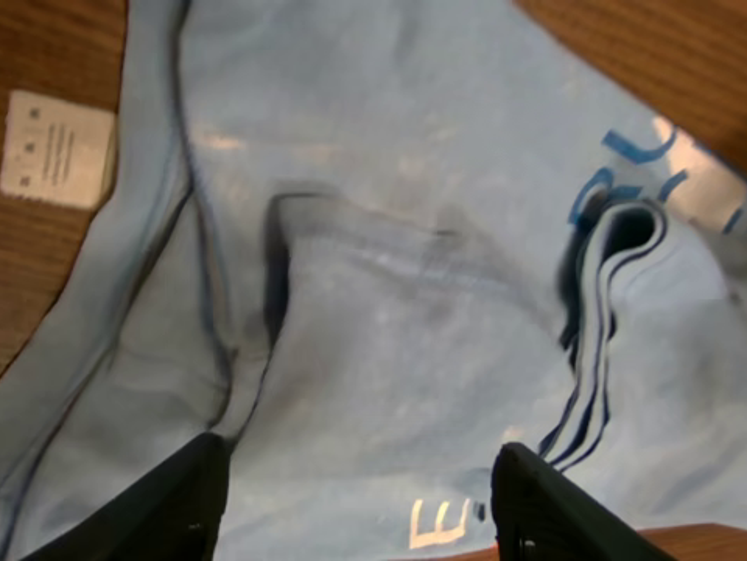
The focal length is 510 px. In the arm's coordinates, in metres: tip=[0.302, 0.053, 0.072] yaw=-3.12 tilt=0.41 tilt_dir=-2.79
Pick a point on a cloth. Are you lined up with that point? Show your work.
Cloth: pixel (360, 296)
Where the gripper would land: (284, 337)
Offset right in the image ≈ 0.024 m
Offset up in the image ≈ 0.010 m
Image right, in the arm's axes = (cos(yaw), sin(yaw)) = (cos(-3.12), sin(-3.12)) = (-1.000, -0.022)
Image up, in the arm's axes = (-sin(yaw), cos(yaw)) = (0.022, -1.000)
Move = offset right × image right + offset up × image up = 0.024 × (-1.000, -0.022) + 0.010 × (0.022, -1.000) = (-0.024, -0.011) m
New position = tip + move = (0.302, 0.053) + (-0.024, -0.011) = (0.278, 0.042) m
Distance to move = √((-0.024)² + (-0.011)²) = 0.026 m
Lined up (within 0.02 m)? 0.026 ≥ 0.02, so no
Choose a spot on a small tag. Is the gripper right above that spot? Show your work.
Small tag: pixel (59, 153)
Where the gripper would land: (284, 337)
Offset right in the image ≈ -0.053 m
Offset up in the image ≈ 0.051 m
Image right, in the arm's axes = (cos(yaw), sin(yaw)) = (cos(-3.12), sin(-3.12)) = (-1.000, -0.022)
Image up, in the arm's axes = (-sin(yaw), cos(yaw)) = (0.022, -1.000)
Move = offset right × image right + offset up × image up = -0.053 × (-1.000, -0.022) + 0.051 × (0.022, -1.000) = (0.054, -0.050) m
New position = tip + move = (0.302, 0.053) + (0.054, -0.050) = (0.356, 0.003) m
Distance to move = √(0.054² + (-0.050)²) = 0.074 m
Lined up (within 0.02 m)? 0.074 ≥ 0.02, so no
